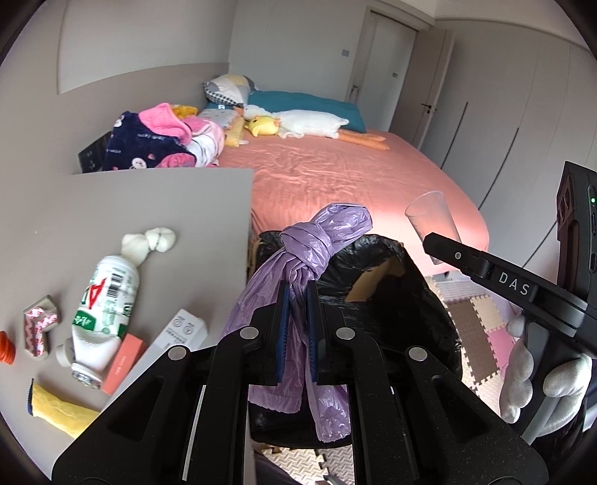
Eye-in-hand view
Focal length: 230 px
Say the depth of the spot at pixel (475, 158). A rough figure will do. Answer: Its depth is about 170 cm.
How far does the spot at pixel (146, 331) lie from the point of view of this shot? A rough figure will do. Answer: 18 cm.
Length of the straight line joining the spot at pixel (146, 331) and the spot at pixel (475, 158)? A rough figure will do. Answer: Roughly 259 cm in a straight line.
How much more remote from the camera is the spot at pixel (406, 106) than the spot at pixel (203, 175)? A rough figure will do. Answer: 212 cm behind.
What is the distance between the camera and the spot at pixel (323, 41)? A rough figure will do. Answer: I'd estimate 205 cm.
